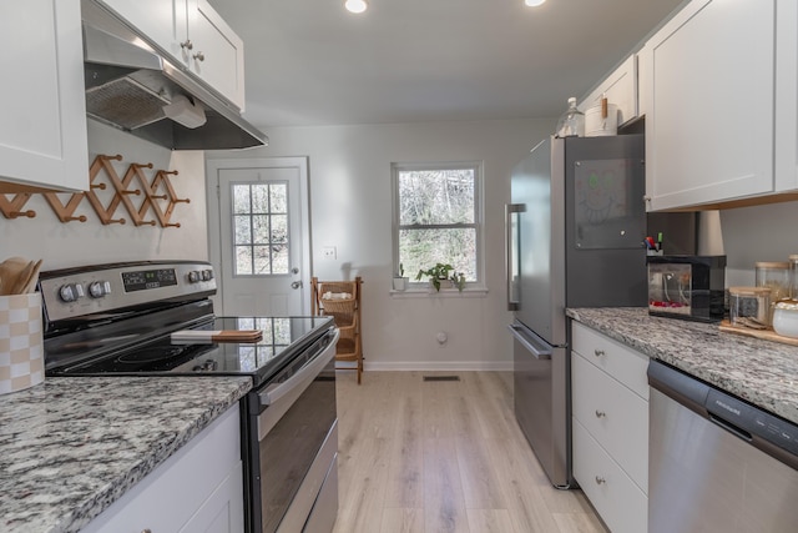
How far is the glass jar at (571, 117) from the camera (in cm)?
186.2
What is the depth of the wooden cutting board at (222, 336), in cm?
122.7
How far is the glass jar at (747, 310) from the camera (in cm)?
127.1
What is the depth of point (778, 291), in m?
1.257
